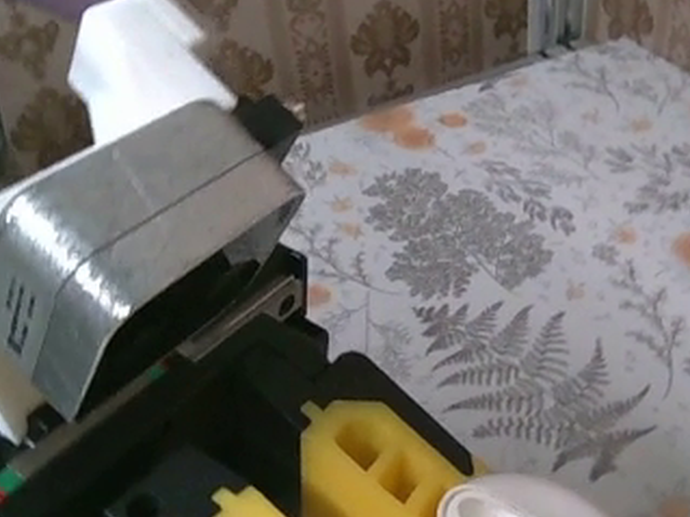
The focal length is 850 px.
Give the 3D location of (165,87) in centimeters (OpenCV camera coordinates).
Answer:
(-3.0, -2.9, 15.0)

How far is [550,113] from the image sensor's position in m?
0.670

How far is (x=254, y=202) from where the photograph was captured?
0.132 meters

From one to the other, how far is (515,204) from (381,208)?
0.094 m

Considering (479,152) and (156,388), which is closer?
(156,388)

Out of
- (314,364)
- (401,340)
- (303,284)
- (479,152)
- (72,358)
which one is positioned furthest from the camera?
(479,152)

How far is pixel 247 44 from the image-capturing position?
715 millimetres

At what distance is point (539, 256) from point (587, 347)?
85 millimetres

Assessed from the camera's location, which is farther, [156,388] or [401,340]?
[401,340]

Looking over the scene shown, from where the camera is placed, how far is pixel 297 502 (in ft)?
0.610

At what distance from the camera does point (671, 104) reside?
0.660m

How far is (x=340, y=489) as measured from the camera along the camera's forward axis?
17.4 centimetres

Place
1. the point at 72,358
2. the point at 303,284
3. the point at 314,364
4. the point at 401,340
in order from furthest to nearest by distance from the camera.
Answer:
the point at 401,340 → the point at 303,284 → the point at 314,364 → the point at 72,358

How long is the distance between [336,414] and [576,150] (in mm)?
491

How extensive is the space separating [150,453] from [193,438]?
1.2cm

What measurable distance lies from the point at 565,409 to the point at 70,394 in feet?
1.128

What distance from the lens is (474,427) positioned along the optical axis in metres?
0.437

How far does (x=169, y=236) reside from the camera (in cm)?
12.4

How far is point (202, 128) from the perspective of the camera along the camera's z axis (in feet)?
0.448

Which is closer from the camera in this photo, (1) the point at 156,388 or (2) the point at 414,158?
(1) the point at 156,388

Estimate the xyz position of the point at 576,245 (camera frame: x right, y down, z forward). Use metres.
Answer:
(0.151, -0.008, 0.538)

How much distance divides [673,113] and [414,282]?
283 mm

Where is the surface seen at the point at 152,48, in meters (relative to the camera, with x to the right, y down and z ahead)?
(-0.033, -0.037, 0.154)
